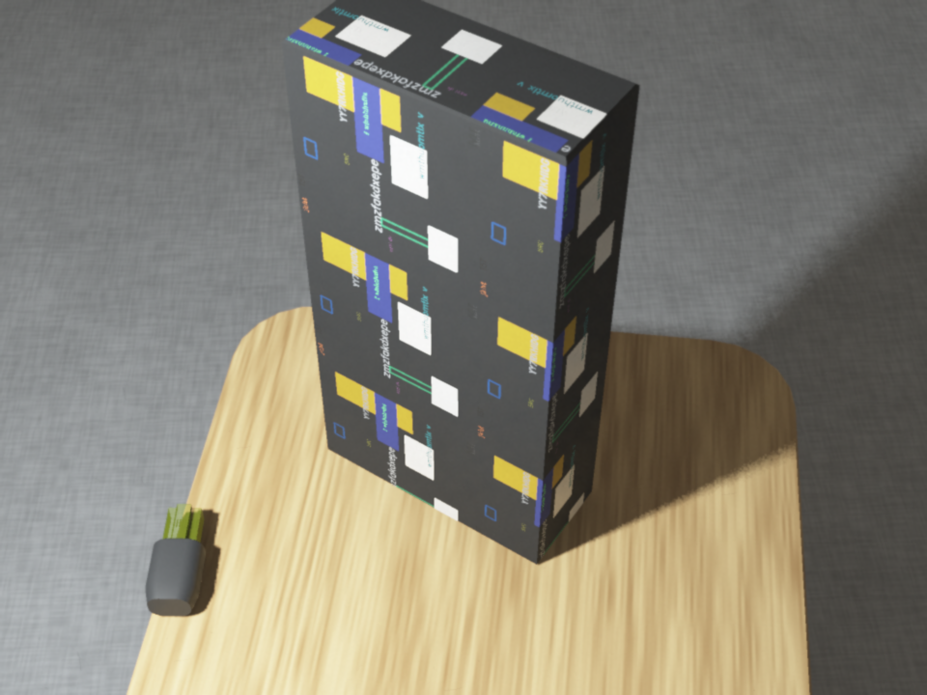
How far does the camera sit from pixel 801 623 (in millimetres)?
461

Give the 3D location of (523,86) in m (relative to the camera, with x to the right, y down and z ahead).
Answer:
(0.016, -0.069, 0.363)

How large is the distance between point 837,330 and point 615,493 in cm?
38.4

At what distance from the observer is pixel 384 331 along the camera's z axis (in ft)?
1.438

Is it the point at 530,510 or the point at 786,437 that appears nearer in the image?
the point at 530,510

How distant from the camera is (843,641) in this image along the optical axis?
0.690 meters

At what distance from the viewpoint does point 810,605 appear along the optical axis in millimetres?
704

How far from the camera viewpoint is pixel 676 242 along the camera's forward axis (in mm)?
887

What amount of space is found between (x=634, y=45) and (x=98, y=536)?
54.9cm

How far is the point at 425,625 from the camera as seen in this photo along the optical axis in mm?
460

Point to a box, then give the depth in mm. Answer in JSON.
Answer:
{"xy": [460, 256], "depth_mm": 392}

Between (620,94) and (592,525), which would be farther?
(592,525)

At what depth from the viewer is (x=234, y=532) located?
48.5 centimetres

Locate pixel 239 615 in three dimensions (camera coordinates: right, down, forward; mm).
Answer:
(-75, 90, 463)

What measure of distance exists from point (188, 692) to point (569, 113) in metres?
0.225

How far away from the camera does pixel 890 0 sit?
107.4 centimetres

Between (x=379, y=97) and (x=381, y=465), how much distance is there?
16.7 centimetres
